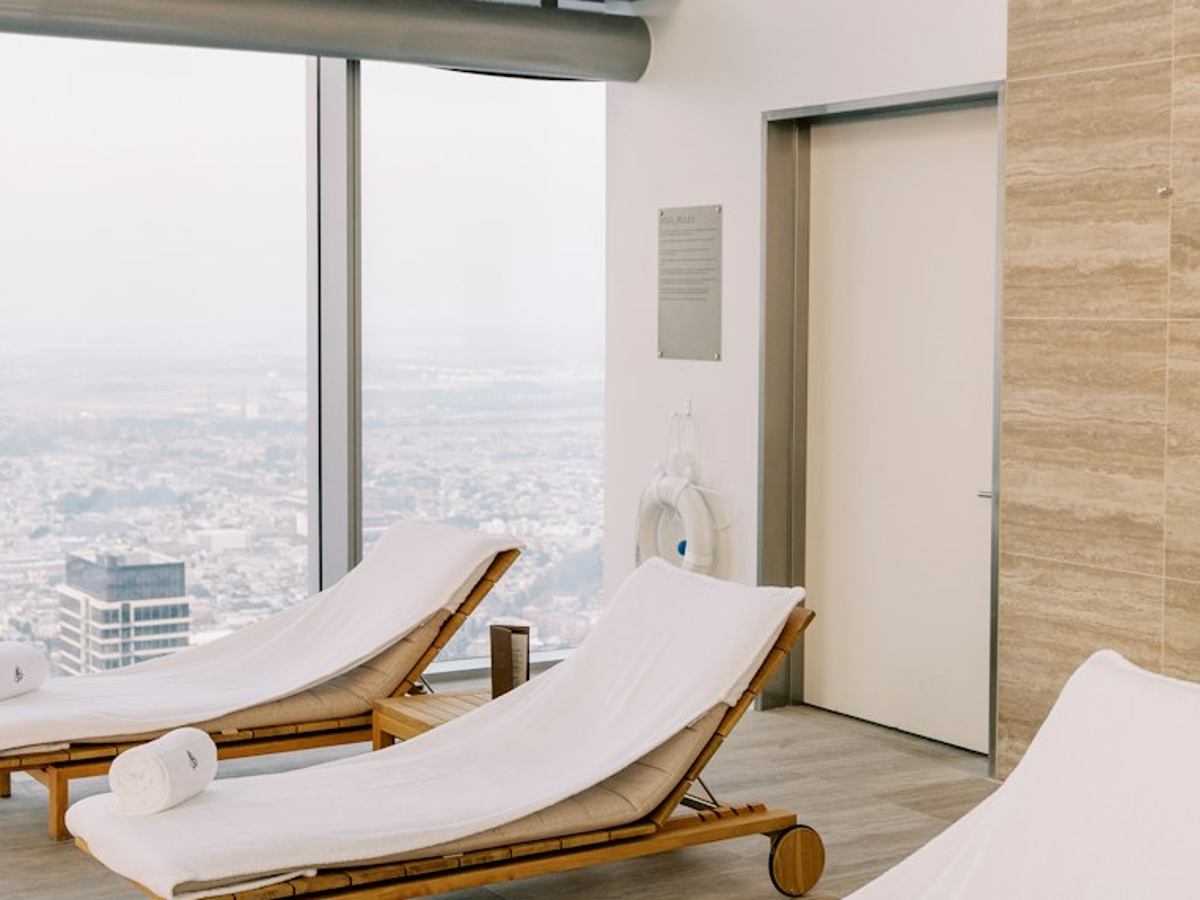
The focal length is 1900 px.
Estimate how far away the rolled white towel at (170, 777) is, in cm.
431.6
